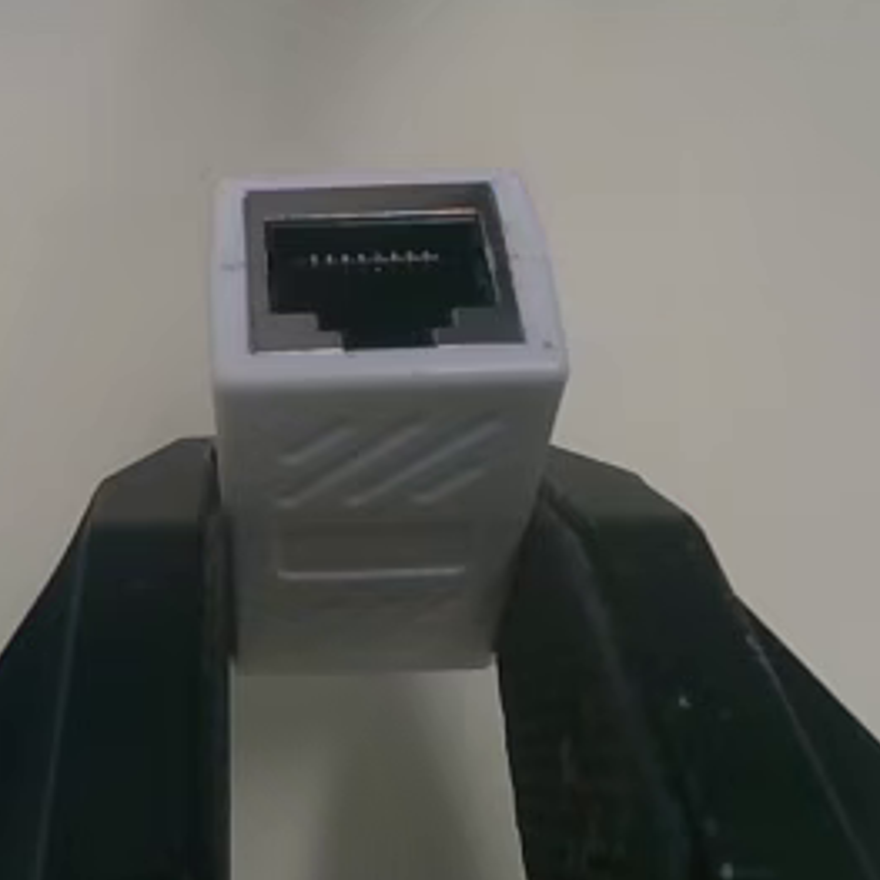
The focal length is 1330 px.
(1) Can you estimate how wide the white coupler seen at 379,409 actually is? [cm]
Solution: 2.0 centimetres, roughly.
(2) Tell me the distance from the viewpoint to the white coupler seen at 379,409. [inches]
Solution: 3.0 inches or so.
